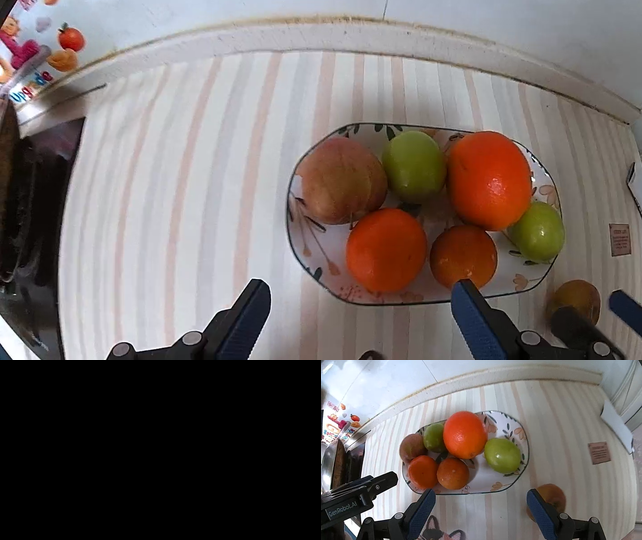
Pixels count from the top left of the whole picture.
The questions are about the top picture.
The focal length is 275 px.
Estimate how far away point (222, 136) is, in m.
0.255
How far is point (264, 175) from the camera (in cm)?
24.9
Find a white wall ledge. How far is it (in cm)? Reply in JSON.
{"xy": [357, 33], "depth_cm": 26.6}
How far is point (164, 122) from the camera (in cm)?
25.3
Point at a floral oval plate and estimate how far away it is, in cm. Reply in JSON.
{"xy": [308, 261], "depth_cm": 20.8}
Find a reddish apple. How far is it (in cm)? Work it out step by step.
Location: (341, 181)
Opposite edges: (304, 202), (378, 157)
Apparent span = sqrt((378 - 304)**2 + (202 - 157)**2) = 87 px
Real span ~ 6.3 cm
Depth = focal length * real span / apparent span = 275 * 6.3 / 87 = 19.9 cm
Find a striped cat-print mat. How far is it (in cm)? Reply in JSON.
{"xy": [178, 189], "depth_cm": 23.7}
